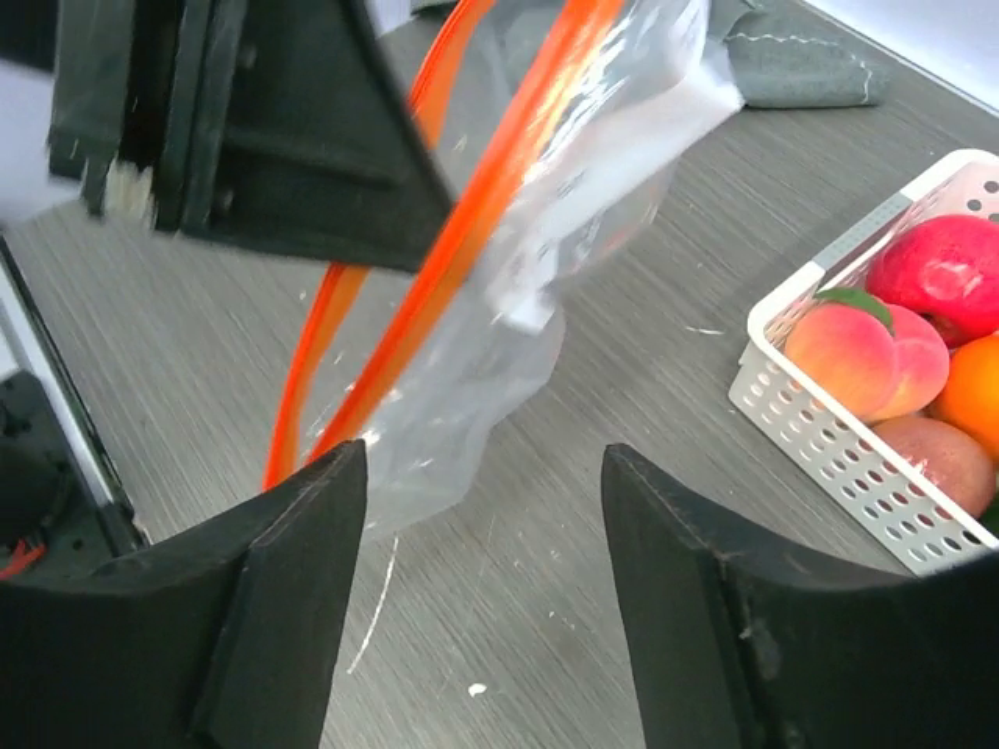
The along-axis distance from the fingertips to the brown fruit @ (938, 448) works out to 9 cm.
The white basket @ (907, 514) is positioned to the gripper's right.
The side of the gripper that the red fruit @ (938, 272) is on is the right.
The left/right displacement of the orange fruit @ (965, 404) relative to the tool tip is 26 cm to the right.
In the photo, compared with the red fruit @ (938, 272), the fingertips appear lower.
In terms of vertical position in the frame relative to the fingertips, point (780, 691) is further down.
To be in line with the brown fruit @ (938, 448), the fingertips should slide 23 cm to the right.
